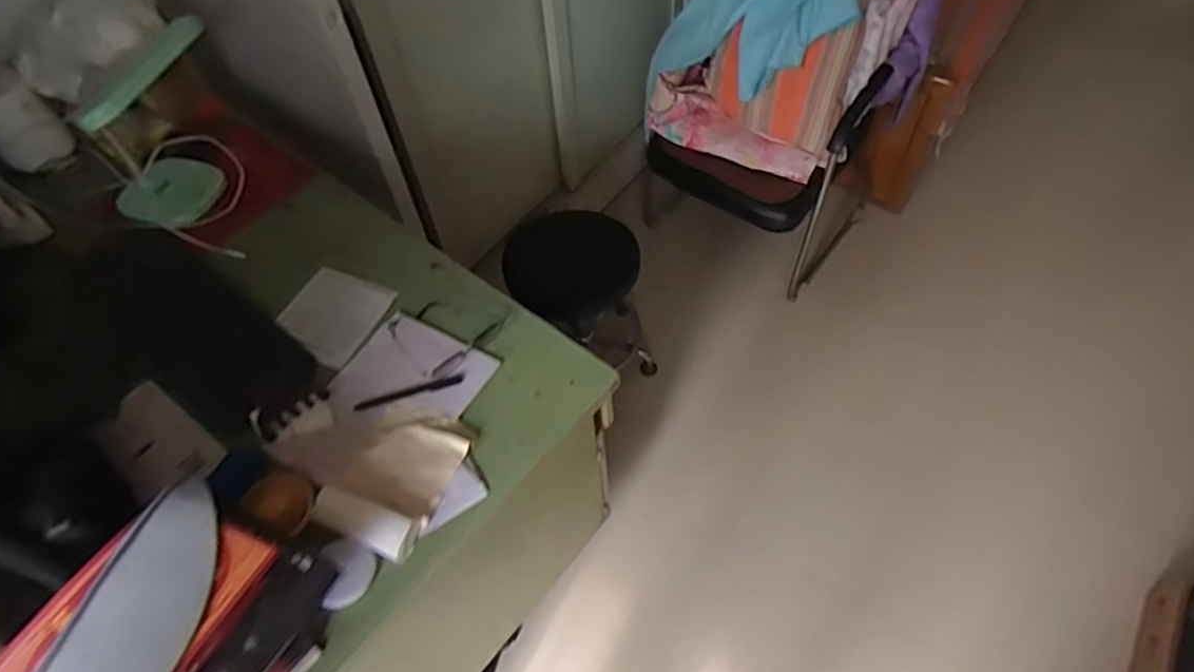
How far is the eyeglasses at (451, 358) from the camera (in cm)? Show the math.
Edge pixels: (387, 328), (497, 324)
Real span across the view ~ 16.2 cm
Apparent span = sqrt((497 - 387)**2 + (328 - 324)**2) = 110 px
Focal length ~ 660 px
Distance = focal length * real span / apparent span = 660 * 16.2 / 110 = 97.2 cm
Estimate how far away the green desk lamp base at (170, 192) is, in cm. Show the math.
Edge pixels: (119, 192), (224, 192)
Real span across the view ~ 17.4 cm
Apparent span = 224 - 119 = 105 px
Distance = focal length * real span / apparent span = 660 * 17.4 / 105 = 109.4 cm
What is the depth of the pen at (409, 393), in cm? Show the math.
Edge pixels: (353, 408), (465, 376)
Real span across the view ~ 16.3 cm
Apparent span = sqrt((465 - 353)**2 + (408 - 376)**2) = 116 px
Distance = focal length * real span / apparent span = 660 * 16.3 / 116 = 92.7 cm
